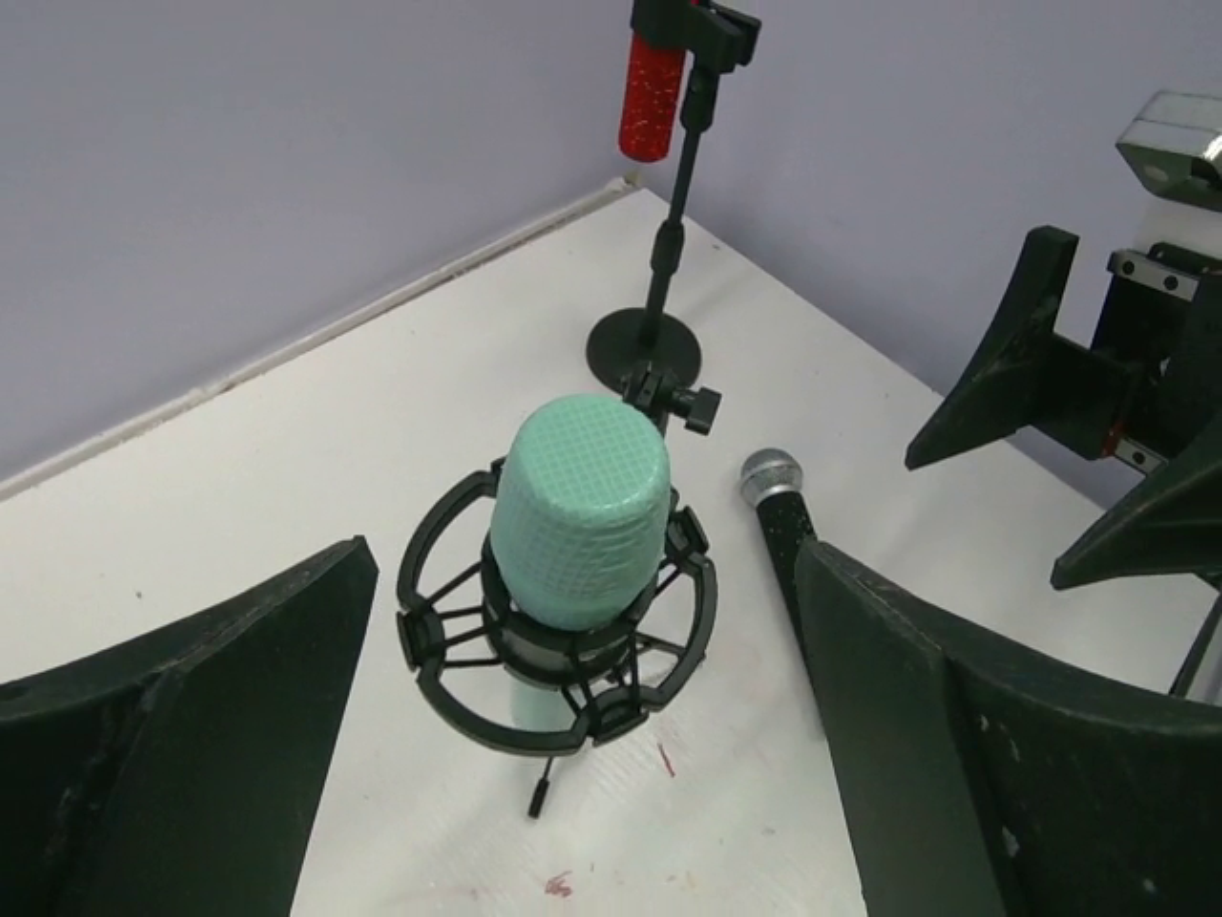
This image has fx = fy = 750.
A grasp on the red microphone requires a jaw opening of about 1.5 in.
The maximum extent of the red microphone is roughly 3.2 in.
The segment joining the red microphone near (655, 67) and the black mic near (770, 482) has a length of 12.4 in.
Of the black mic near (770, 482) and the red microphone, the one nearer the lens is the red microphone.
